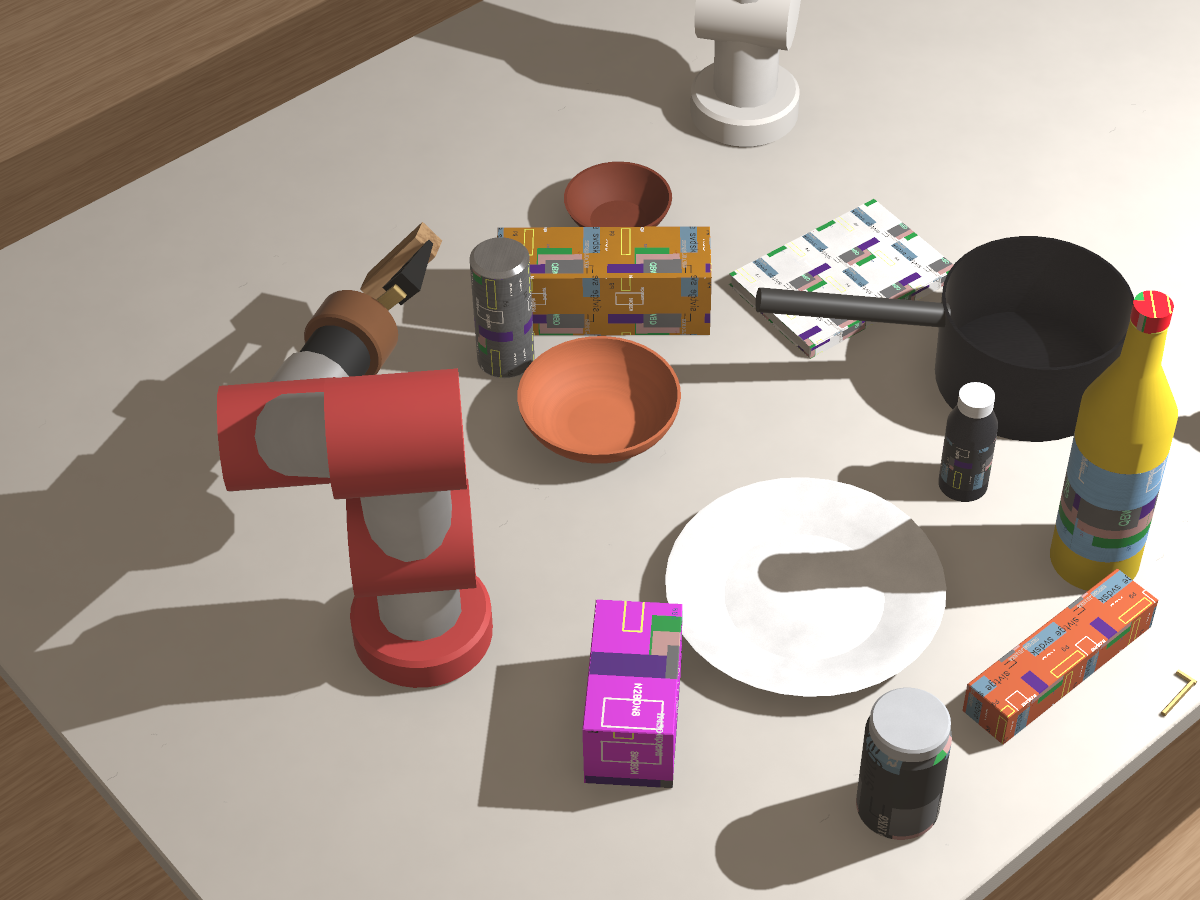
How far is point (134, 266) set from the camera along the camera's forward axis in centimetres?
219.1

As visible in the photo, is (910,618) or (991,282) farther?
(991,282)

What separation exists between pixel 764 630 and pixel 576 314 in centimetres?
38.6

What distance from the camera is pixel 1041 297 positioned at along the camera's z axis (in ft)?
6.921

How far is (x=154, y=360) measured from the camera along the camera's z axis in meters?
2.106

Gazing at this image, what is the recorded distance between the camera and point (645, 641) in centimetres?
178.6

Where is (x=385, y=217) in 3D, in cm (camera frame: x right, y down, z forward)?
(-21.2, -22.9, 223.3)

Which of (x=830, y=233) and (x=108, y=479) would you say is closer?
(x=108, y=479)

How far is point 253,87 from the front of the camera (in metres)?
3.491

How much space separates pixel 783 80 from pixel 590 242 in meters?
0.347

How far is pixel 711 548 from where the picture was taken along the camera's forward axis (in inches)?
75.93

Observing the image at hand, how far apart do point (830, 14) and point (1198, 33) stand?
1.281 ft

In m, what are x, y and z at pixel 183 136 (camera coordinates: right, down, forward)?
(-0.628, -0.473, 3.415)

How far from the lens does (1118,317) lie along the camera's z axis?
2044mm

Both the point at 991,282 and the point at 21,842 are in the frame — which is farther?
the point at 21,842

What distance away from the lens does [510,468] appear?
2.009 meters

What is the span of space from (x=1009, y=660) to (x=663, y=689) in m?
0.285
